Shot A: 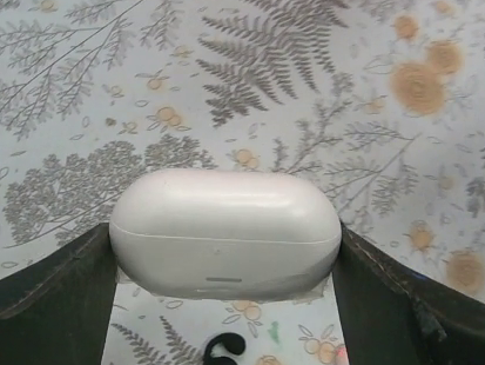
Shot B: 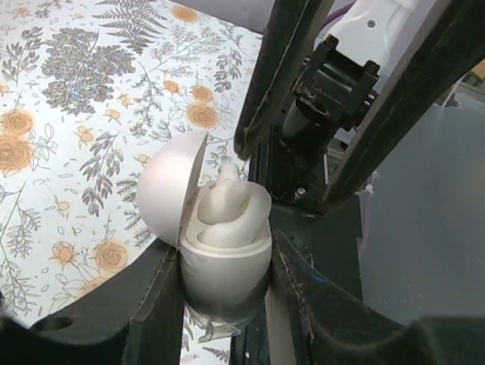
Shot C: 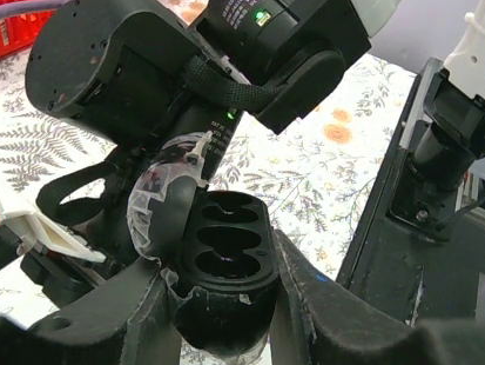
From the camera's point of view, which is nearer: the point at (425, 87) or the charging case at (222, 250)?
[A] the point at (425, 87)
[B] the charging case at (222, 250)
B
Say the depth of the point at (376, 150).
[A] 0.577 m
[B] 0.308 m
A
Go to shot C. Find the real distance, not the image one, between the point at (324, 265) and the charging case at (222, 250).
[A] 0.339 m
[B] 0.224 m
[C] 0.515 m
A
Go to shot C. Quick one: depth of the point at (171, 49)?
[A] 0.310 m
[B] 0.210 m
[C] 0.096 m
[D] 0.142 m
B
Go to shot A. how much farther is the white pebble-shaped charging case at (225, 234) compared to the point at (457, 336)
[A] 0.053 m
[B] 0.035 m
A
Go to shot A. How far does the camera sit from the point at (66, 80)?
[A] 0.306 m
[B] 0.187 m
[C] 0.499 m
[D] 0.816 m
A
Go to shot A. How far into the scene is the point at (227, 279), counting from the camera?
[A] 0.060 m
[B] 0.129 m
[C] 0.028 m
B
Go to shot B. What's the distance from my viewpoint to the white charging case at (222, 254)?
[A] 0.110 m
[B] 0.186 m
A
